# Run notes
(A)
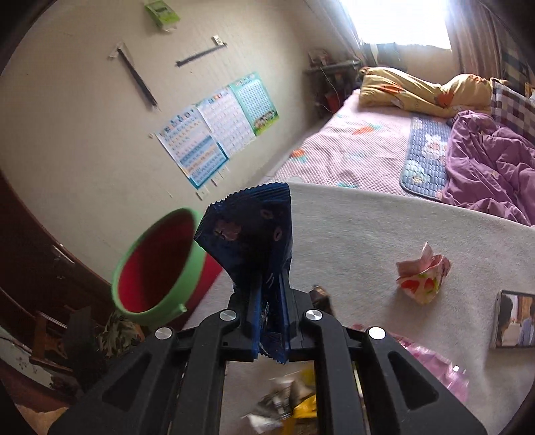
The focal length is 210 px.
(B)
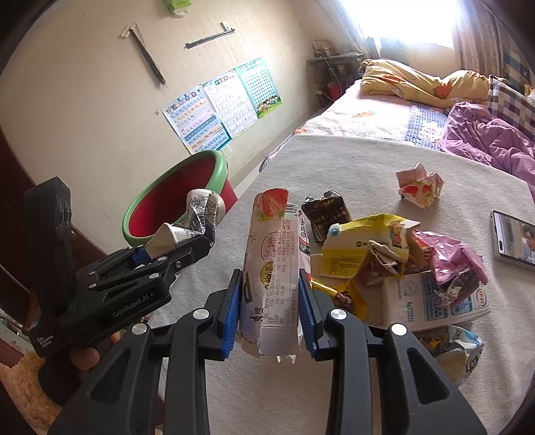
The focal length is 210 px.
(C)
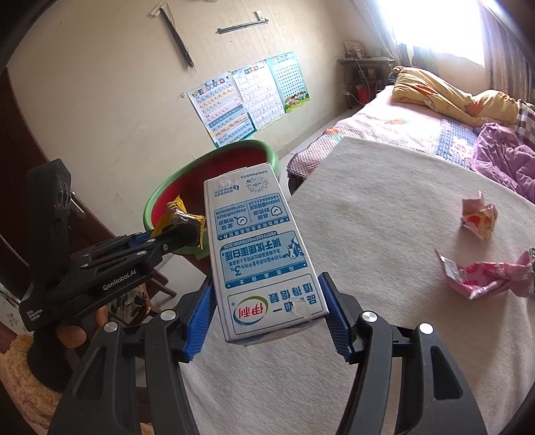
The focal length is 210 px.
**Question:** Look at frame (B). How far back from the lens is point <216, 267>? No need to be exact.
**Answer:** Approximately 274mm.

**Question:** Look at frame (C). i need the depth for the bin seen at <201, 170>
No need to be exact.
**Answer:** Its depth is about 404mm.

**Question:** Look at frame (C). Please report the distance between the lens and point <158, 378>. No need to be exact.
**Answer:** Its depth is about 42mm.

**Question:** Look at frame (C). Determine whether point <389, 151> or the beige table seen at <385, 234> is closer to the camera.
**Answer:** The beige table seen at <385, 234> sits closer.

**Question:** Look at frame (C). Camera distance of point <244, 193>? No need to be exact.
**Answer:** It's 128mm away.

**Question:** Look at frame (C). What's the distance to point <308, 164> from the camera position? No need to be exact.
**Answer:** I'd say 902mm.

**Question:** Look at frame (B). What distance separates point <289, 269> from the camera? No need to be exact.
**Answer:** Its depth is about 108mm.

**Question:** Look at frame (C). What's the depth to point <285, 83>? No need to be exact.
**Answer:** 1573mm.

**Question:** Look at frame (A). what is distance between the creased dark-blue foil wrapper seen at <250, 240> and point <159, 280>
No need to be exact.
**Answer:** ~420mm

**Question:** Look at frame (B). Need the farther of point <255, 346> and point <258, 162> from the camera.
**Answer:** Point <258, 162> is the farther one.

